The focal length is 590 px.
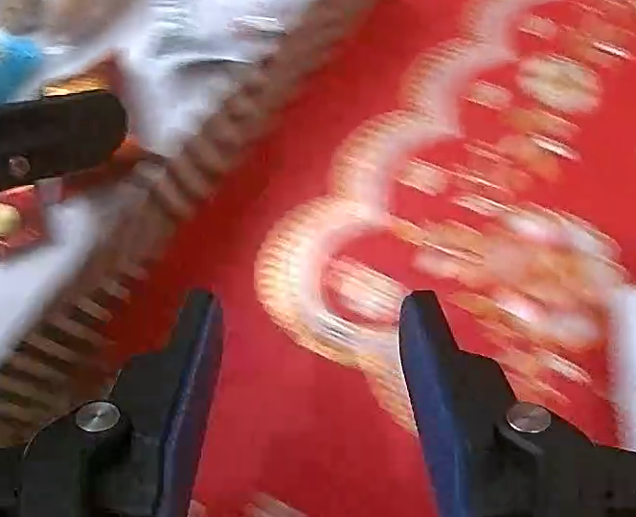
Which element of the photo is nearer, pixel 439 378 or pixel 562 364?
pixel 439 378

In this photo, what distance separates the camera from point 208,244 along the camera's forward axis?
217 mm

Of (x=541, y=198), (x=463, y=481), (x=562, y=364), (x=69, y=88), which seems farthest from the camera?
(x=69, y=88)

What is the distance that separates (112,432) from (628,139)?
0.200 meters

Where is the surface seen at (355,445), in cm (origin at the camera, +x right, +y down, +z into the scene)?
(1.2, 5.9, 17.9)

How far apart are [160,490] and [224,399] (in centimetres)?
12.0

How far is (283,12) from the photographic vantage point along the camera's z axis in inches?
9.58

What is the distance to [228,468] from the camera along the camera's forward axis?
0.602 feet

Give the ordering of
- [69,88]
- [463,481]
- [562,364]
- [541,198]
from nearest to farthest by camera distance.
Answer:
[463,481] → [562,364] → [541,198] → [69,88]

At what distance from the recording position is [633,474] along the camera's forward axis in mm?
75

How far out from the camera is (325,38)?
0.749ft

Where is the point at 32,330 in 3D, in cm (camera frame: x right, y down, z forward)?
(-9.4, 2.6, 17.9)

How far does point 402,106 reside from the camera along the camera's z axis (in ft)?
0.732

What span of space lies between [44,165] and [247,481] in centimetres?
11.8

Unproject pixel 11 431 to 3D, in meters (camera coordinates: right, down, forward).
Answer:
(-0.113, 0.069, 0.195)

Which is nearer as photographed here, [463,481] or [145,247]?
[463,481]

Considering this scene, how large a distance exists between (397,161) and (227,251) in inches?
2.77

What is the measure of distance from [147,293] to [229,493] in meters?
0.079

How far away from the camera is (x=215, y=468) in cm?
18.4

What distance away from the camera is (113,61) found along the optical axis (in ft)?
0.782

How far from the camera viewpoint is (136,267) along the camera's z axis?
20.9 centimetres

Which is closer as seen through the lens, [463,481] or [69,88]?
[463,481]

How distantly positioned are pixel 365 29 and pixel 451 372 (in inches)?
7.43
